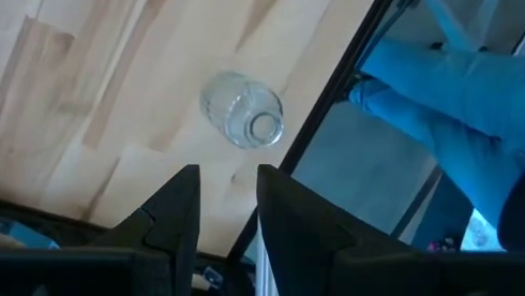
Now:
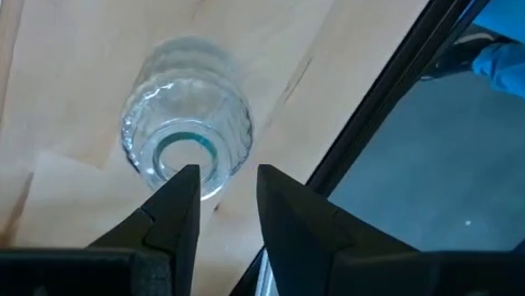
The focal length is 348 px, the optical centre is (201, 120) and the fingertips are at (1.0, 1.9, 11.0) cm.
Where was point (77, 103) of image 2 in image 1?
[158, 109]
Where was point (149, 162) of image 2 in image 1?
[242, 132]
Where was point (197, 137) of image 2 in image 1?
[271, 117]
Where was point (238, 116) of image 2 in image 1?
[278, 105]
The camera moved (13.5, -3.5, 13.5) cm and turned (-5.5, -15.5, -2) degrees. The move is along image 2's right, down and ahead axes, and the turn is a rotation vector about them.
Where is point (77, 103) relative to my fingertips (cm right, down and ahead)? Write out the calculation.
Match in image 1: (158, 109)
Lens distortion: small
With the camera's turn undone = (158, 109) rotated by (5.5, 15.5, 2) degrees = (254, 75)
Parallax in x = 254 − 77 = 177 px
Pixels from centre = 254 − 201 = 53 px
Depth = (focal length × move right − pixels from centre × move ahead) / parallax = (348 × 13.5 − 53 × 13.5) / 177 = (4698 − 715.5) / 177 = 3982.5 / 177 = 22.5 cm
Right of the camera = (x − centre x) × depth / focal length = (77 − 201) × 22.5 / 348 = -8.0 cm
Down from the camera = (y − centre y) × depth / focal length = (103 − 120) × 22.5 / 348 = -1.1 cm
From the fingertips = (right, down, depth) − fingertips = (-8.0, -1.1, 22.5) − (1.0, 1.9, 11.0) = (-9.0, -3.0, 11.5) cm
Between the fingers? no
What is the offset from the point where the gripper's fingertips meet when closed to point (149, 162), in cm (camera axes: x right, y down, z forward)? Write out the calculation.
Match in image 1: (242, 132)
Lens distortion: small
With the camera's turn undone = (242, 132) rotated by (5.5, 15.5, 2) degrees = (343, 101)
Parallax in x = 343 − 149 = 194 px
Pixels from centre = 343 − 201 = 142 px
Depth = (focal length × move right − pixels from centre × move ahead) / parallax = (348 × 13.5 − 142 × 13.5) / 194 = (4698 − 1917) / 194 = 2781 / 194 = 14.3 cm
Right of the camera = (x − centre x) × depth / focal length = (149 − 201) × 14.3 / 348 = -2.1 cm
Down from the camera = (y − centre y) × depth / focal length = (162 − 120) × 14.3 / 348 = 1.7 cm
From the fingertips = (right, down, depth) − fingertips = (-2.1, 1.7, 14.3) − (1.0, 1.9, 11.0) = (-3.1, -0.2, 3.3) cm
Between the fingers? no
